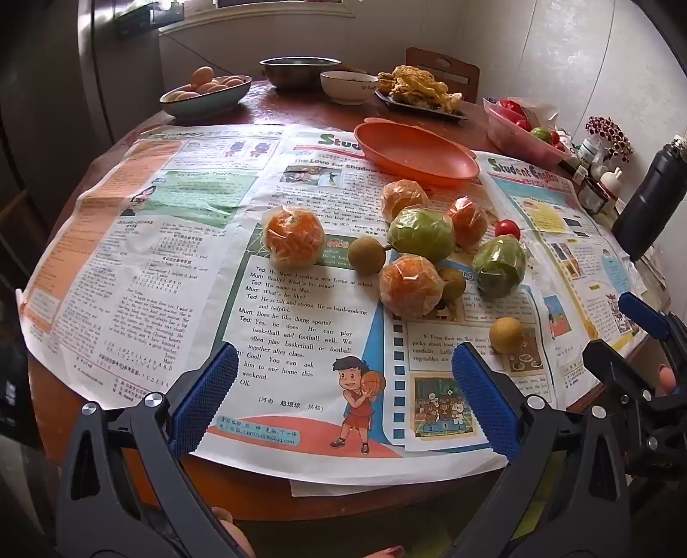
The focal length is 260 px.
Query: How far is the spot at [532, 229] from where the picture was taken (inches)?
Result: I'd estimate 10.1 in.
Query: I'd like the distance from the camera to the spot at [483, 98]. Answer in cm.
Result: It's roughly 53.8 cm from the lens.
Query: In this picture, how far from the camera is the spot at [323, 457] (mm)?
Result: About 112 mm.
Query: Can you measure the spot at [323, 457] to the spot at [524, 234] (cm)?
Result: About 29.4 cm, straight-line.
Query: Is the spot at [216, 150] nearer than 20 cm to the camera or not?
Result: nope
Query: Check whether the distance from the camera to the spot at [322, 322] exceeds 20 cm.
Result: nope
